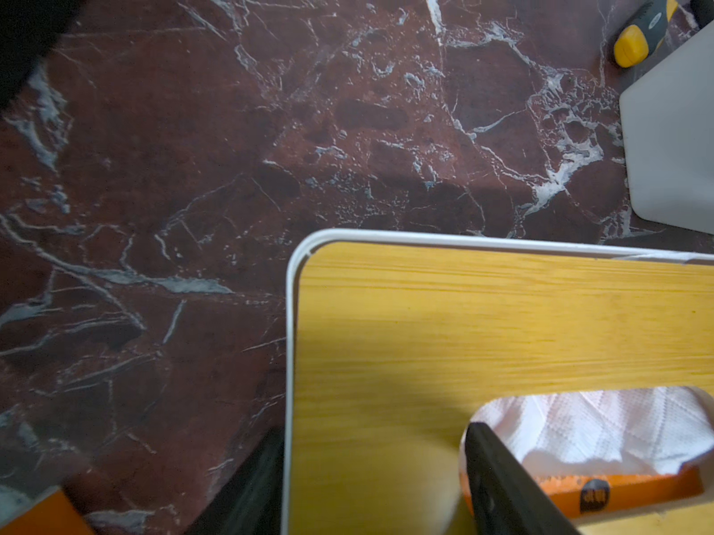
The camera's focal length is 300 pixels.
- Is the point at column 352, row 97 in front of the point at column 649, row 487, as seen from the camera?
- No.
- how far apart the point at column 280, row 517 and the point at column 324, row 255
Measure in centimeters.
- Around 7.0 cm, point to point.
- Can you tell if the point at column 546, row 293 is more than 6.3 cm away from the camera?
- Yes.
